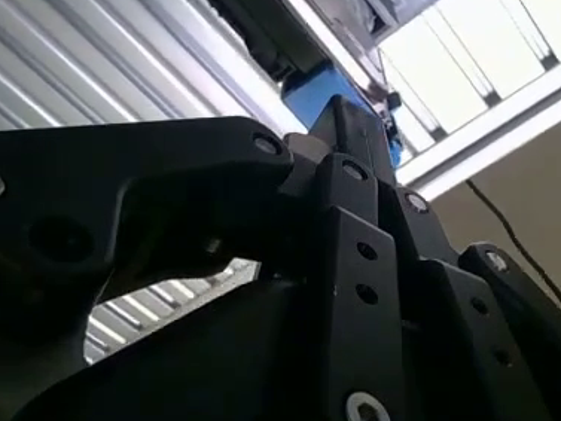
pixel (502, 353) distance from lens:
83 mm
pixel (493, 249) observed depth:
117 mm
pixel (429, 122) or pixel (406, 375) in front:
pixel (406, 375)
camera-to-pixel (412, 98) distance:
349 mm
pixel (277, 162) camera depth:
106 mm
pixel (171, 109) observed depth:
363 mm
